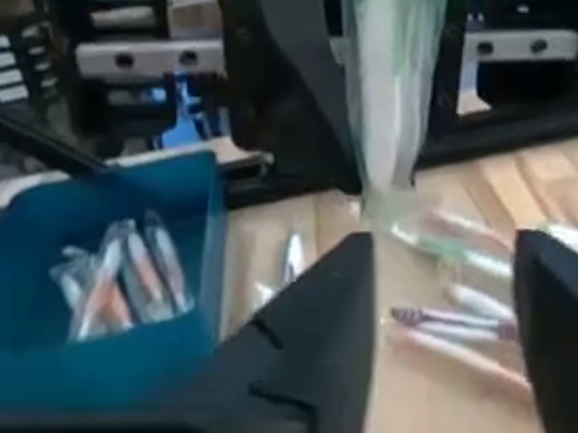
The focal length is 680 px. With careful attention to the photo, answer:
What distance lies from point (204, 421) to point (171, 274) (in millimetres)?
560

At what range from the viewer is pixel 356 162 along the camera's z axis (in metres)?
0.163

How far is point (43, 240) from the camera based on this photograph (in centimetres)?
66.3

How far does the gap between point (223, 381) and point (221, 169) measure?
0.651m

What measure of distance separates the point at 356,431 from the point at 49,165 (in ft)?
2.000

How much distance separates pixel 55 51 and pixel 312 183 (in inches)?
17.73

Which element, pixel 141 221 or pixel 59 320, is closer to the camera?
pixel 59 320

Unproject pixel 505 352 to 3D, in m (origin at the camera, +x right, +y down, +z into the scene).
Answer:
(0.135, 0.085, 0.422)

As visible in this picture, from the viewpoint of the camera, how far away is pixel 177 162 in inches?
25.53

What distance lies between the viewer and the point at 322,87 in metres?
0.183

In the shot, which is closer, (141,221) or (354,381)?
(354,381)

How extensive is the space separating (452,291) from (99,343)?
0.234m

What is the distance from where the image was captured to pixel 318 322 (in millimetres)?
75

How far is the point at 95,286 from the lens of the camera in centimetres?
58.1

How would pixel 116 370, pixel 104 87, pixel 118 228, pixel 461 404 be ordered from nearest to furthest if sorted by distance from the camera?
pixel 104 87 < pixel 461 404 < pixel 116 370 < pixel 118 228

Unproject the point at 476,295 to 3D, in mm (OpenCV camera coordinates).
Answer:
(132, 55, 475)

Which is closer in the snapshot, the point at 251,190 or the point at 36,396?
the point at 36,396

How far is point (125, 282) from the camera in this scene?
59.2 cm

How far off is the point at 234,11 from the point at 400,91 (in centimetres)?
8.6

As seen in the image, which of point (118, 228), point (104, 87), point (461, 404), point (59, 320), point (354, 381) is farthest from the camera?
point (118, 228)

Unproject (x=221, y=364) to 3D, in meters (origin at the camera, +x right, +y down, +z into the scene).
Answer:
(-0.006, 0.014, 0.068)

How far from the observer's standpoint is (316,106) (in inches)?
7.08

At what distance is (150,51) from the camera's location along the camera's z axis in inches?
8.81
